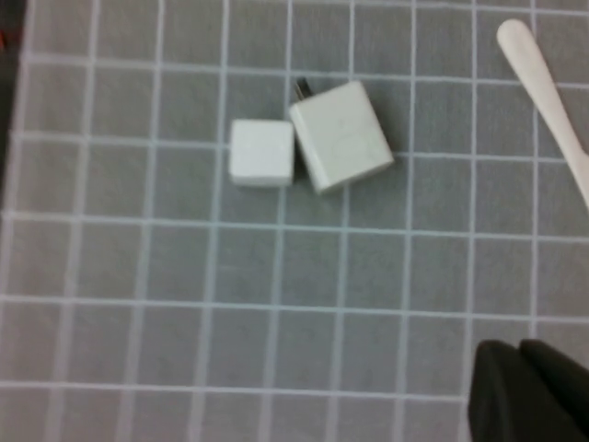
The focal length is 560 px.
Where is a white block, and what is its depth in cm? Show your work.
Pixel: (262, 143)
Opposite edges: (261, 121), (261, 186)
Apparent size = 186 - 121 = 65 px
Actual size ≈ 3.7 cm
Distance from the camera = focal length × actual size / apparent size = 560 × 3.7 / 65 = 31.9 cm
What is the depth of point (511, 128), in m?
0.352
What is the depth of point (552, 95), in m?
0.353
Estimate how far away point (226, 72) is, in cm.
34.7
